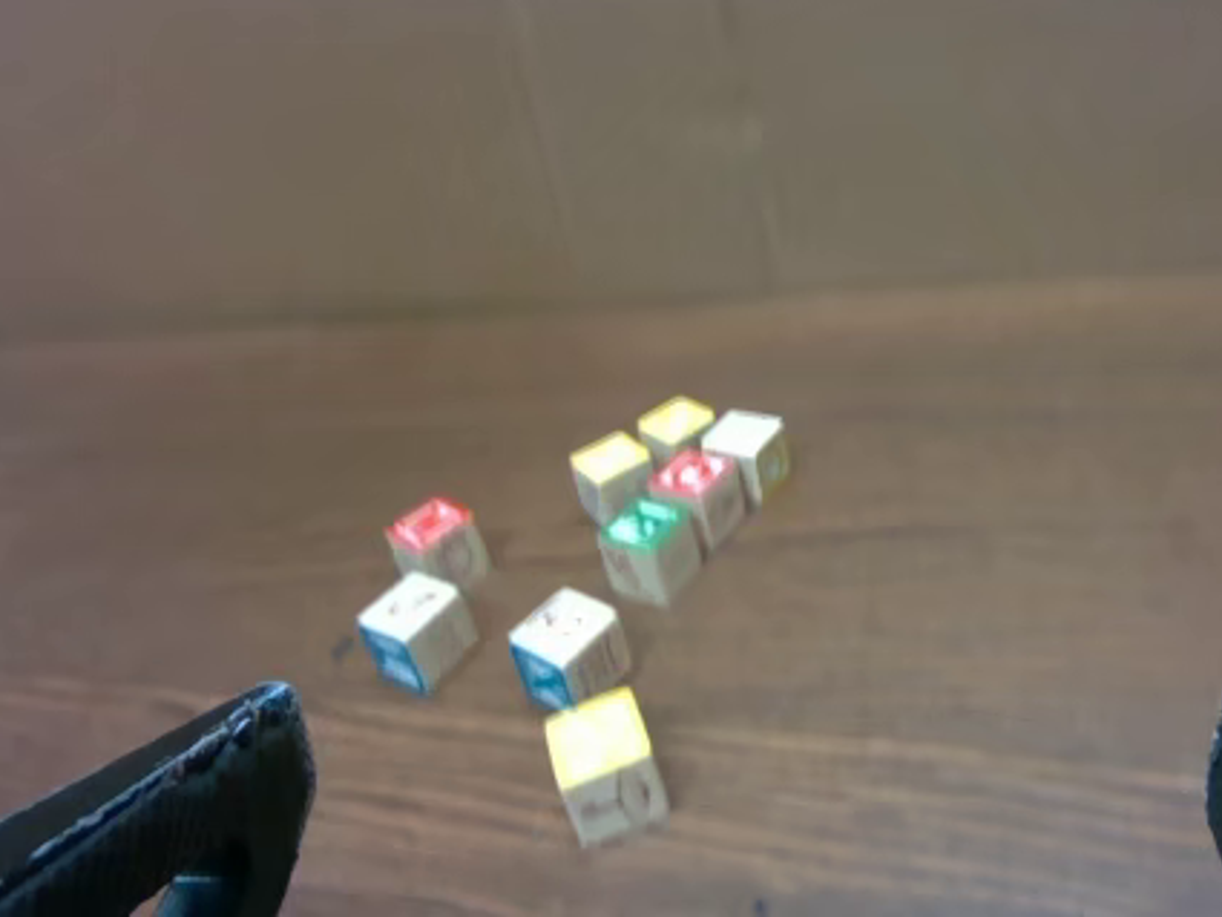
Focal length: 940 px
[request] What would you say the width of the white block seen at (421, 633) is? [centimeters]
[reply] Around 4.4 centimeters.
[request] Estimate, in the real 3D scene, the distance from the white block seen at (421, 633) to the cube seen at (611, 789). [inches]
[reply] Around 4.5 inches.
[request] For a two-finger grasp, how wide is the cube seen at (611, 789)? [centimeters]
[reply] Around 2.8 centimeters.
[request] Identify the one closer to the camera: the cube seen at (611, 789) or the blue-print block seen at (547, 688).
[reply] The cube.
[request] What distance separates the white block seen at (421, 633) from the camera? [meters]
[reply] Around 0.356 meters.
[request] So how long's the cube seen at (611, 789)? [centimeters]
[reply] Around 4.1 centimeters.
